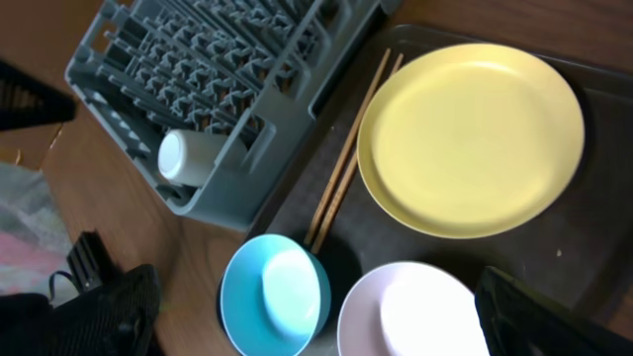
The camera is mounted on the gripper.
the blue bowl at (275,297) left-right offset from the fingertips (centimetres; positive means left)	4
Up/down (gripper camera) from the gripper's centerline to the blue bowl	down
lateral correction for the yellow plate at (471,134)	right
the yellow plate forward distance from tips along the approach axis (centimetres)	22
